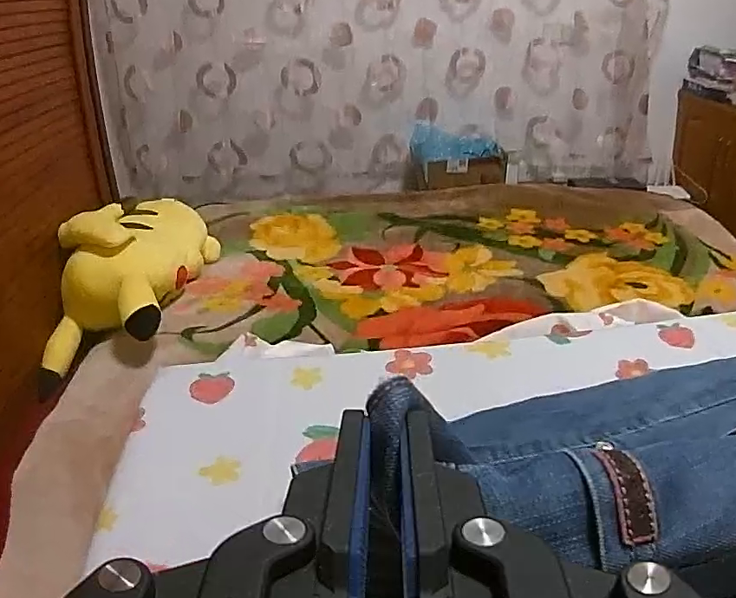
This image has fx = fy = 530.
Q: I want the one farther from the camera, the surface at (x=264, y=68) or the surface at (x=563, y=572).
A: surface at (x=264, y=68)
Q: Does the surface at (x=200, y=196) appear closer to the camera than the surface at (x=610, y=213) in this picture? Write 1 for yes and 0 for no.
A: 0
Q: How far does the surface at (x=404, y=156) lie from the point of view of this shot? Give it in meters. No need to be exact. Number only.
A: 2.2
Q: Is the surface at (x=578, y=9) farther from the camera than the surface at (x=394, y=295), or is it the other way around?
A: surface at (x=578, y=9)
